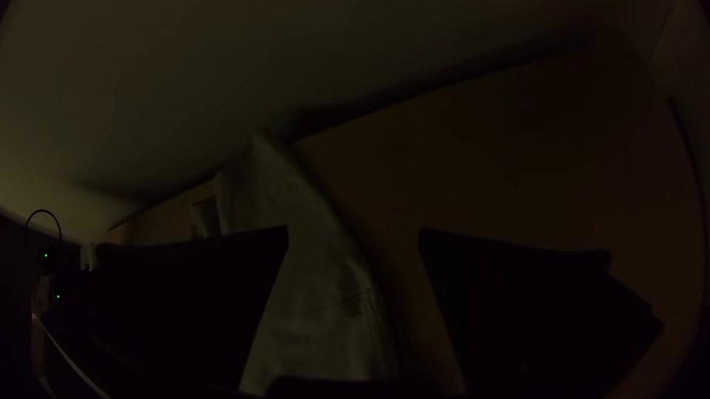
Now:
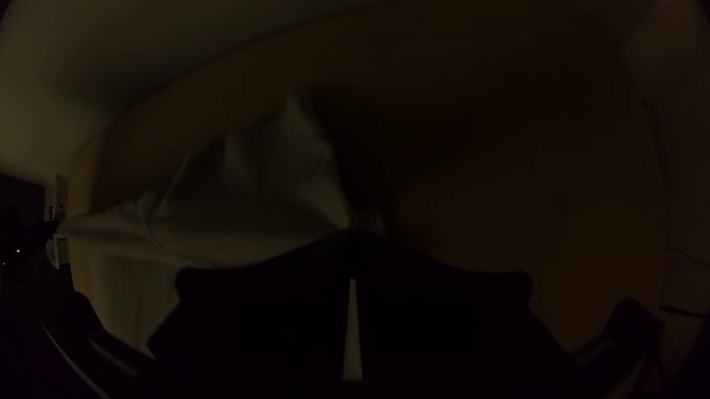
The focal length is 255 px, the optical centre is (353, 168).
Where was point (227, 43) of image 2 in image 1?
[232, 149]
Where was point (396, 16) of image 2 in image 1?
[412, 115]
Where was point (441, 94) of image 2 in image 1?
[472, 227]
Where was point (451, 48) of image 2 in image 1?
[482, 156]
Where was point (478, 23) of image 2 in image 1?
[512, 108]
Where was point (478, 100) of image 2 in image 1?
[515, 226]
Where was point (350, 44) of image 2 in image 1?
[362, 163]
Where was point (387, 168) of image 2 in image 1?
[410, 317]
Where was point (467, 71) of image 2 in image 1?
[502, 188]
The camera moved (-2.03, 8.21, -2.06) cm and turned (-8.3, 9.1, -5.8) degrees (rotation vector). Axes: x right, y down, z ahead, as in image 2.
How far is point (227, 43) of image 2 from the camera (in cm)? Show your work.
In image 1: (232, 149)
Lens distortion: too large to triangulate
Estimated depth: about 26.9 cm
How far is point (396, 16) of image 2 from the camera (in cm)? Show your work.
In image 1: (412, 115)
Lens distortion: too large to triangulate
Estimated depth: about 21.5 cm
